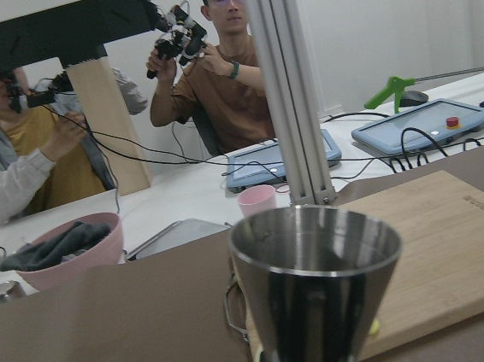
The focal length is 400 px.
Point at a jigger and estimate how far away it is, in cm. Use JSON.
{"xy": [321, 276], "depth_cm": 16.3}
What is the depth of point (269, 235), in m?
0.218
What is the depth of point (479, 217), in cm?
46.2
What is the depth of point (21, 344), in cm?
48.7
